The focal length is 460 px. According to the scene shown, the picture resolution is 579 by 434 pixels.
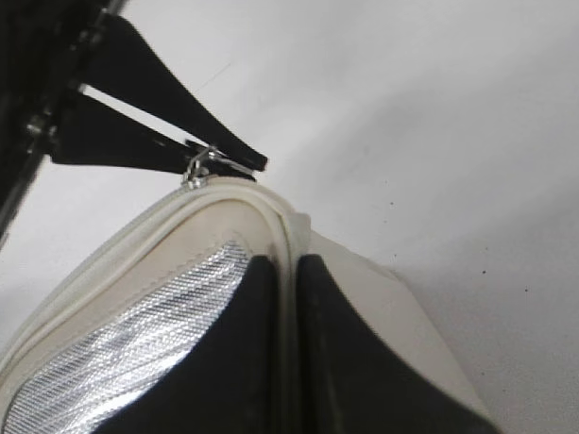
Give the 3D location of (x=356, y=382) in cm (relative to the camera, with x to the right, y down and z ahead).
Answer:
(1.0, 2.4, 6.9)

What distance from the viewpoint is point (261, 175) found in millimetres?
301

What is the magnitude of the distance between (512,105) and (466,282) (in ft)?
0.307

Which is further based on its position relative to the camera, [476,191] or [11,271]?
[11,271]

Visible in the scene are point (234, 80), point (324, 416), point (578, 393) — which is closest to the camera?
point (324, 416)

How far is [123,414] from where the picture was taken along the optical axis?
0.062 metres

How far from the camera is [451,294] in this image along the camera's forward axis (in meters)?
0.225

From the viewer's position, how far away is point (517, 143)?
22.9 cm

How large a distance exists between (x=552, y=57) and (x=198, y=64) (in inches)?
9.64

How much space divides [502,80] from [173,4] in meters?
0.288

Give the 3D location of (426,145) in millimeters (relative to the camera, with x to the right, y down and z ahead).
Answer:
(75, -39, 252)

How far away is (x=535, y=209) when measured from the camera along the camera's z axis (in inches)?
8.54

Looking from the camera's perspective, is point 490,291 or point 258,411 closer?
point 258,411

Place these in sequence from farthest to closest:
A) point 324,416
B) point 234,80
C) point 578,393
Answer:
point 234,80 > point 578,393 > point 324,416

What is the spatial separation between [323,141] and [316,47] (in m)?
0.071

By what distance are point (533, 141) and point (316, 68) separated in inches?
5.56

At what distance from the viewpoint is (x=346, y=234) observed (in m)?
0.261

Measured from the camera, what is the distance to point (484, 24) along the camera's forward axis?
0.254 meters

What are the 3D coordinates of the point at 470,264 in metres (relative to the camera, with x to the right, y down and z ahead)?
(0.087, 0.023, 0.225)

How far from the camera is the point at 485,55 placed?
249mm

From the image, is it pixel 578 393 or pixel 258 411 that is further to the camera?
pixel 578 393

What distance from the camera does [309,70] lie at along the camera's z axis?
306mm

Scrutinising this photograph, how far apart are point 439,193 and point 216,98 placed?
183 mm
